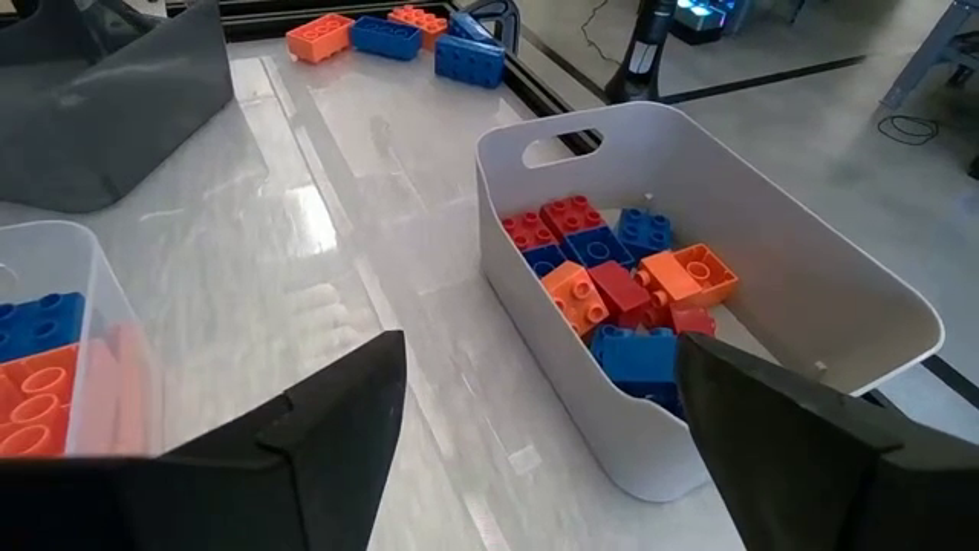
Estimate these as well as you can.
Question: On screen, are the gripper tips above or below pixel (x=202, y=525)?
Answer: Above

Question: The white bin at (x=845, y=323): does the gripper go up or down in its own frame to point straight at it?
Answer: Down

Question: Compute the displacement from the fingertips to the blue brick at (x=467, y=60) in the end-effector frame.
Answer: Left 3.1 cm, up 7.9 cm, forward 39.8 cm

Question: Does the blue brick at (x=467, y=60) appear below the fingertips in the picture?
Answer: No

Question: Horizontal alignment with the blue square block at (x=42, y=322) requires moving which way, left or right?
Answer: Left

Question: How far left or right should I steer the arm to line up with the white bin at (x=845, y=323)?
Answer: Right 16.1 cm

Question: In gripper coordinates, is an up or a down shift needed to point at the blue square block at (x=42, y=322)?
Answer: Down

